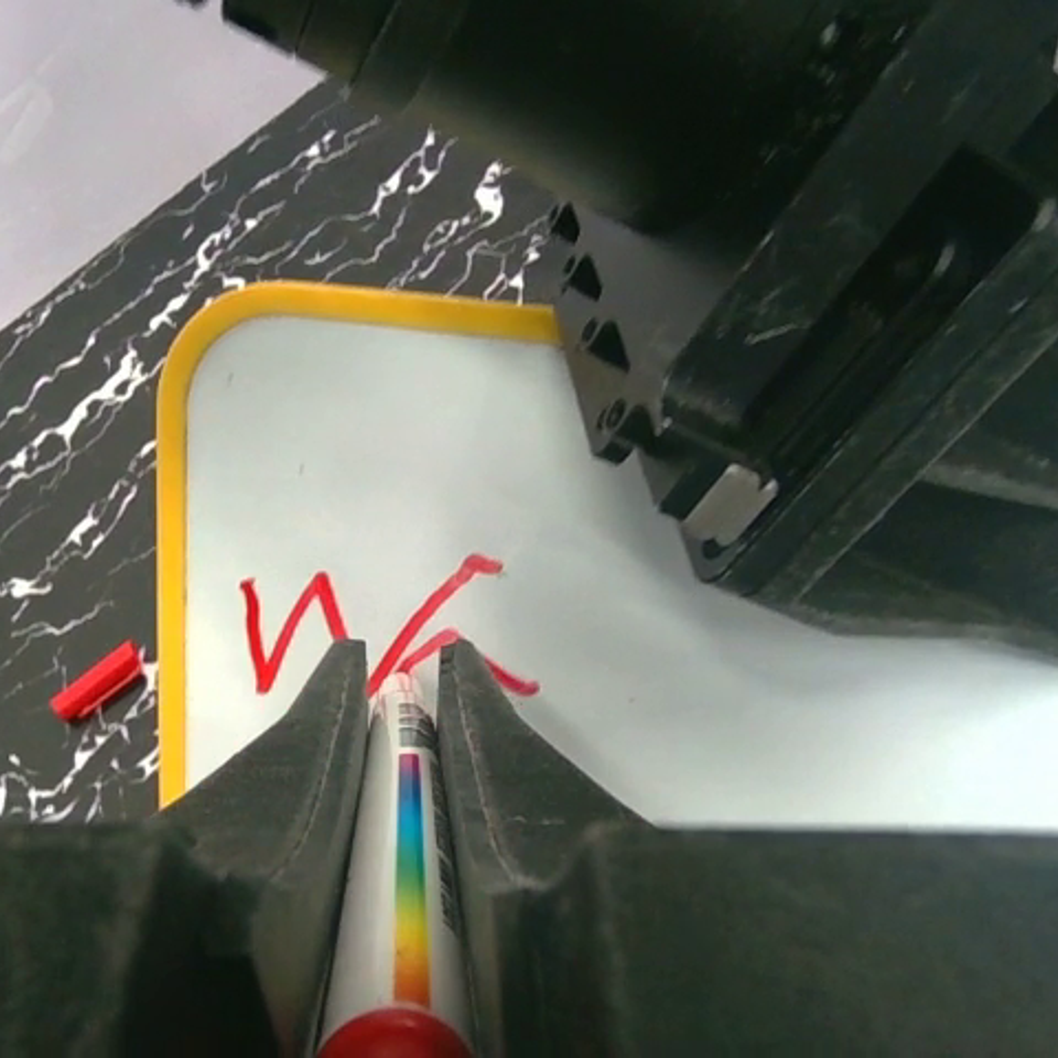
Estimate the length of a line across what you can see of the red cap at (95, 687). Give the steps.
Actual span ≈ 4.0 cm
Endpoints: (60, 716), (138, 654)
Span in the image = √((138 − 60)² + (716 − 654)²) = 100 px
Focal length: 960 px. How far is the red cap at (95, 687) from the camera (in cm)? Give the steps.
Depth = focal length × actual span / span in the image = 960 × 4.0 / 100 = 38.4 cm
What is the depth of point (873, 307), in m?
0.094
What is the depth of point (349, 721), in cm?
10.9
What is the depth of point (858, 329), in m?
0.095
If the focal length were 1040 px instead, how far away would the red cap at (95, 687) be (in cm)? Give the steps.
Depth = focal length × actual span / span in the image = 1040 × 4.0 / 100 = 41.6 cm
